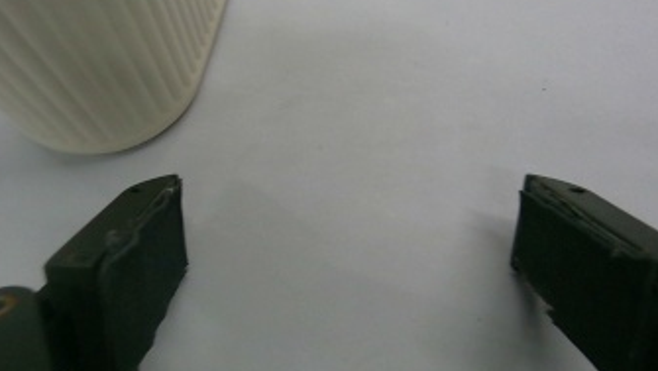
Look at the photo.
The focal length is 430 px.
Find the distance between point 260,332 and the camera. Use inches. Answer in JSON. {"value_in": 3.8}
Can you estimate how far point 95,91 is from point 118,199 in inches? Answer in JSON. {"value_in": 1.1}
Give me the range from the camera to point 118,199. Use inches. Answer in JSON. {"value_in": 3.0}
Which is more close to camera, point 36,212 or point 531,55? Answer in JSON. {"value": "point 36,212"}
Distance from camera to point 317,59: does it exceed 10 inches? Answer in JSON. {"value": false}
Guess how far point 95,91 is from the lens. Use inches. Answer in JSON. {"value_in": 3.5}
